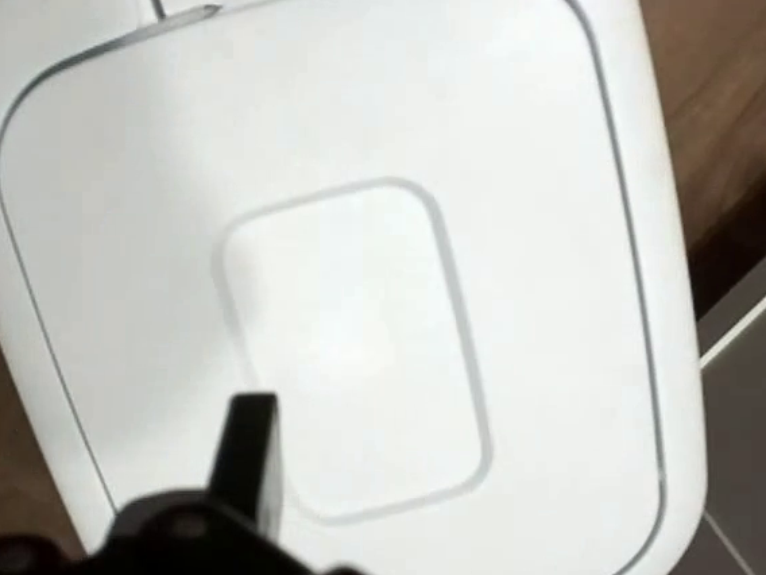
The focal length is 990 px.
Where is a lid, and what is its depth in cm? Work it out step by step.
Position in the image: (312, 178)
Edges: (71, 402), (627, 233)
Span in the image = sqrt((627 - 71)^2 + (402 - 233)^2) = 581 px
Real span: about 26.5 cm
Depth = focal length * real span / span in the image = 990 * 26.5 / 581 = 45.2 cm
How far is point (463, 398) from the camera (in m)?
0.47
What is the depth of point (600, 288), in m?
0.45
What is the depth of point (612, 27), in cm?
41.9
